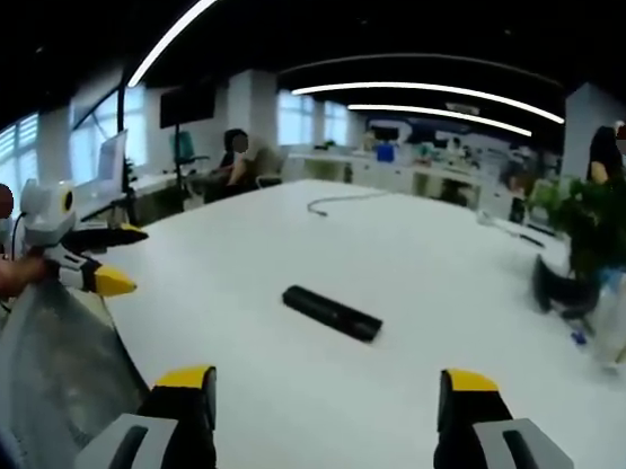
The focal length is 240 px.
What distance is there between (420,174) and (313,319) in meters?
2.86

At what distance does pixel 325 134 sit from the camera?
5076 mm

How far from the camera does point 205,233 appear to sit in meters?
0.61

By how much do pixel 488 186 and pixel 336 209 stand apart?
222.6cm

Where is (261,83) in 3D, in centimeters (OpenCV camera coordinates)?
(-89.0, -254.4, 337.5)

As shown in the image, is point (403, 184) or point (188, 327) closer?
point (188, 327)

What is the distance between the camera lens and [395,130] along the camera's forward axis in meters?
4.75

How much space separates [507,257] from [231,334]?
0.66 meters

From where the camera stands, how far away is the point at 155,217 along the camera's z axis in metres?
2.00

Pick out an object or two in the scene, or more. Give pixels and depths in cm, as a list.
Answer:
- remote (331, 311): 30.8 cm

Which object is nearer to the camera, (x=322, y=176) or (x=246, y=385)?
(x=246, y=385)

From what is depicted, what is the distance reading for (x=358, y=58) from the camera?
304.6 centimetres

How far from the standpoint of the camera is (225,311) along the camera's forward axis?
32.4 centimetres

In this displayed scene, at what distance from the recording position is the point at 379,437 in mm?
152

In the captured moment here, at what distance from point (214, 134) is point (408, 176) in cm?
321.0

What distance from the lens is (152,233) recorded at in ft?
2.03

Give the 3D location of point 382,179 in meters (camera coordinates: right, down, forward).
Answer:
(0.817, -0.657, 2.693)

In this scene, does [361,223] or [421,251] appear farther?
[361,223]
